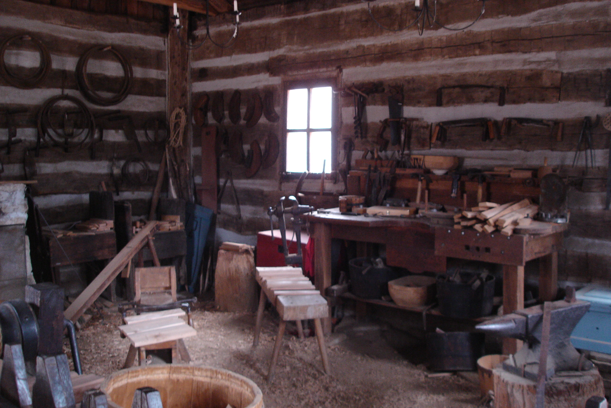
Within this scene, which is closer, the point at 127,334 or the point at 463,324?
the point at 127,334

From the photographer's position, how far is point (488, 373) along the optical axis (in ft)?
11.7

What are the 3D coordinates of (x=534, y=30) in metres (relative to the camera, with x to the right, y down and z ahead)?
(1.97, -1.49, 4.43)

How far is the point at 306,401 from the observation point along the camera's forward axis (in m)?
3.69

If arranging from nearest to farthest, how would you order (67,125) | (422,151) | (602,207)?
(602,207), (422,151), (67,125)

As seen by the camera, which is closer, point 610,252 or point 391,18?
point 610,252

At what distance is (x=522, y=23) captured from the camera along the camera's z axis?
4488mm

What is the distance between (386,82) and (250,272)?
2519mm

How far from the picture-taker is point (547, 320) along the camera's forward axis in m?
2.02

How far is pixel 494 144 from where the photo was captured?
465 cm

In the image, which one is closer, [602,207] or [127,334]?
[127,334]

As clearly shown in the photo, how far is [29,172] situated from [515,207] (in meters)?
5.03

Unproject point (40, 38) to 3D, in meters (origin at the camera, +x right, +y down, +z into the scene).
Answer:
(-3.03, -1.89, 5.88)

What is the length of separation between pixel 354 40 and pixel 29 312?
16.0ft

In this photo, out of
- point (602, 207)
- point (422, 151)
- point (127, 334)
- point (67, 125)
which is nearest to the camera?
point (127, 334)

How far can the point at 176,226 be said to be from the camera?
20.9 feet

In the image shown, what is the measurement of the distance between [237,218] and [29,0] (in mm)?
3453

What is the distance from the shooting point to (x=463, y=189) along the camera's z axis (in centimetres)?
475

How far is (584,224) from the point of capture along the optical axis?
4.27 m

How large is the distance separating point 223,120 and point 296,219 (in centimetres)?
265

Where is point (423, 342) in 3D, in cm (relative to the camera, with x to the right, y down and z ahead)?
(112, 131, 488)

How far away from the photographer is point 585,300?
12.2 feet

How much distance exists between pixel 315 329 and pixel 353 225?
1.00 m
